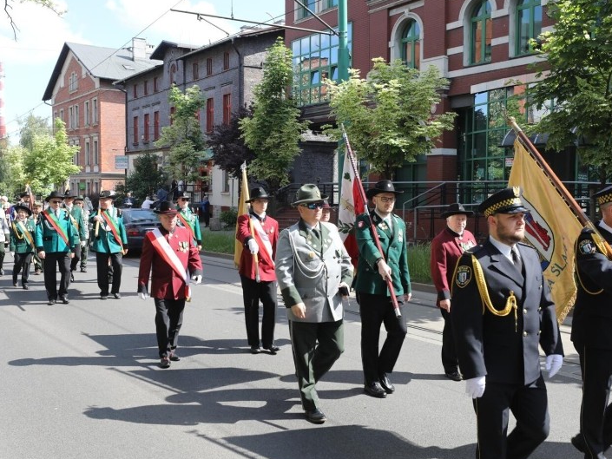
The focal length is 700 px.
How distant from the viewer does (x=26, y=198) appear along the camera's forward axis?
1822cm

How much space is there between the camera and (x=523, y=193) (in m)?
6.03

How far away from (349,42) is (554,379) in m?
21.4

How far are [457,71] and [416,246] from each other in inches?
359

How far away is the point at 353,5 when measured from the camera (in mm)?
26529

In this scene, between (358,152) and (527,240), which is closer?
(527,240)

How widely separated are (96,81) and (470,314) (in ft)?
194

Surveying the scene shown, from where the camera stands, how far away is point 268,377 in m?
6.87

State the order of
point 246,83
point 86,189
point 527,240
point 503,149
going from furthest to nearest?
point 86,189 > point 246,83 > point 503,149 > point 527,240

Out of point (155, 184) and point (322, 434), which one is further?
point (155, 184)

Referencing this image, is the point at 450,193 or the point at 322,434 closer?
the point at 322,434

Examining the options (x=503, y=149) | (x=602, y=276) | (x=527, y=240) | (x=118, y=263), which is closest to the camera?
(x=602, y=276)

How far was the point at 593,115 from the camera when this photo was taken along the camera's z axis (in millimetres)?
10020

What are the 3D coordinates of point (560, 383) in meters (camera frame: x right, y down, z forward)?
(2.37, 1.44, 6.61)

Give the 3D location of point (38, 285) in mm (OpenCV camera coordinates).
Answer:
(-5540, 1151, 14400)

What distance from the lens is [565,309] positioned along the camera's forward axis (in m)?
5.86

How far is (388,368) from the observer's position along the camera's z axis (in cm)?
638

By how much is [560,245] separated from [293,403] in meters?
2.63

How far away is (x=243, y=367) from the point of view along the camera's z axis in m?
7.26

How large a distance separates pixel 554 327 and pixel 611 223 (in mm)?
857

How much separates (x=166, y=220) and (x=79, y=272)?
9400 mm

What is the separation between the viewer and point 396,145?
15723mm

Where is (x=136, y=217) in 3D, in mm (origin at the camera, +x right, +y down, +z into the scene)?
(-5094, -366, 20990)
